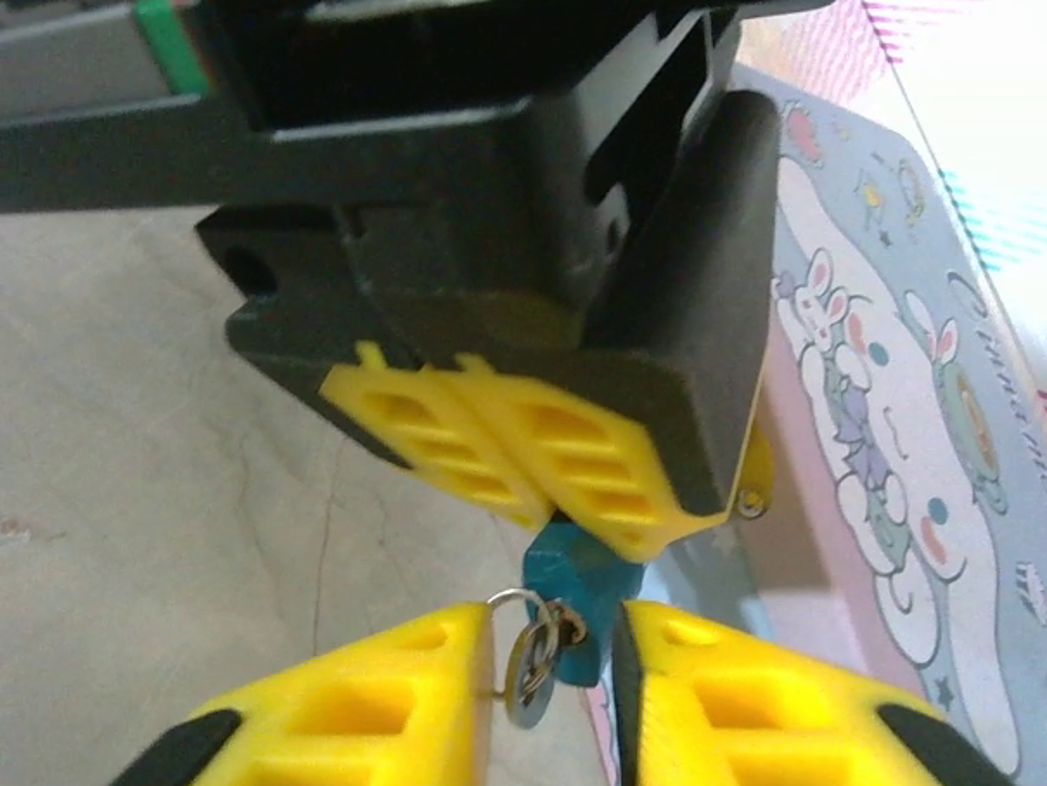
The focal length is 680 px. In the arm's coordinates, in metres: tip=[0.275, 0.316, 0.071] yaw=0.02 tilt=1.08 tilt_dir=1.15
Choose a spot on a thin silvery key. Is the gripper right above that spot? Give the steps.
Thin silvery key: at (542, 670)
Where the gripper would land: (546, 639)
Error right in the picture ≈ 0.000 m
Error up in the picture ≈ -0.004 m
Picture right, in the arm's axes = (cos(yaw), sin(yaw)) = (cos(0.02), sin(0.02)) = (1.000, 0.020)
Picture up, in the arm's axes = (-sin(yaw), cos(yaw)) = (-0.020, 1.000)
Move = error right × picture right + error up × picture up = 0.000 × (1.000, 0.020) + (-0.004) × (-0.020, 1.000) = (0.000, -0.004) m
Target = tip + move = (0.275, 0.316) + (0.000, -0.004) = (0.275, 0.312) m
Length of the move = √(0.000² + (-0.004)²) = 0.004 m
Lined up (within 0.02 m)? 0.004 < 0.02, so yes
